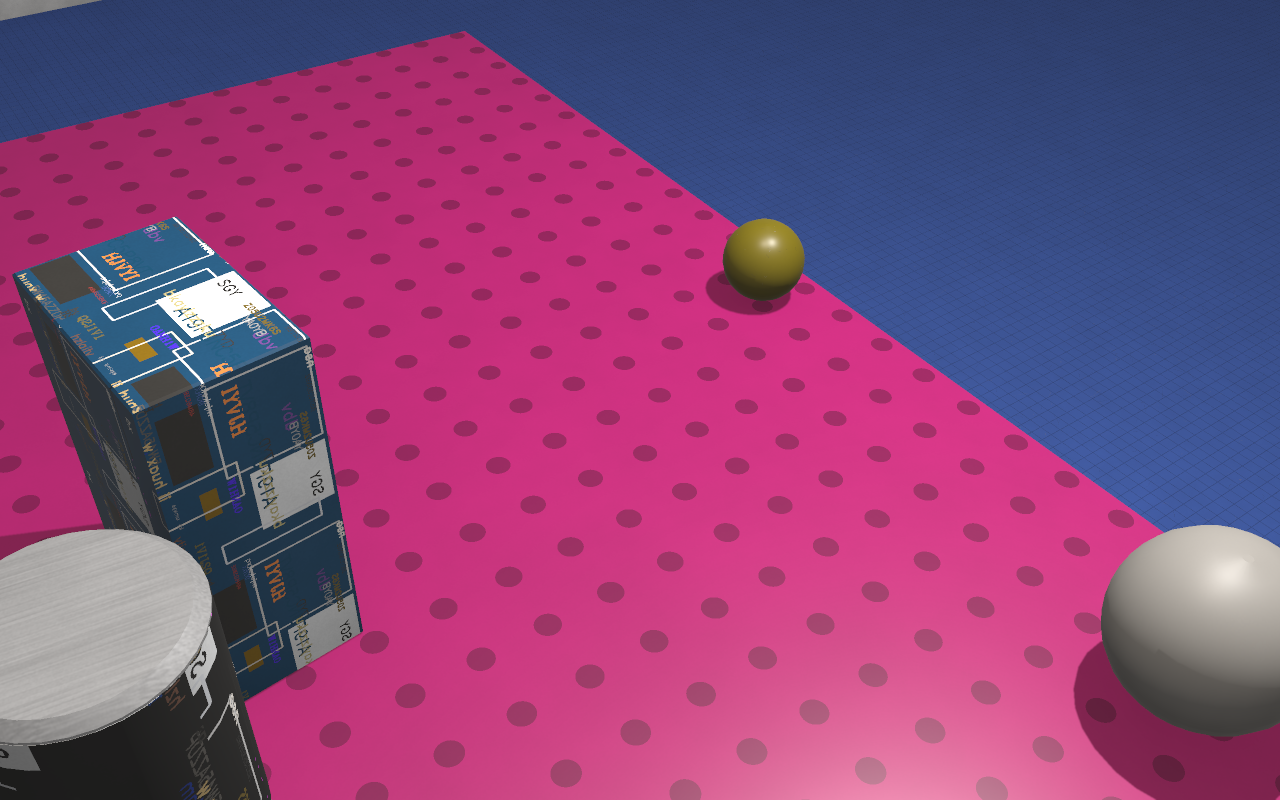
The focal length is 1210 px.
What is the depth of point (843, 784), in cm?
42.1
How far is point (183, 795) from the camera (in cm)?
34.1
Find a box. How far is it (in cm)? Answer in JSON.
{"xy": [203, 433], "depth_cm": 36.5}
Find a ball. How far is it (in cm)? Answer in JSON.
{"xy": [763, 259], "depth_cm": 61.3}
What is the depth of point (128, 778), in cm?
32.3
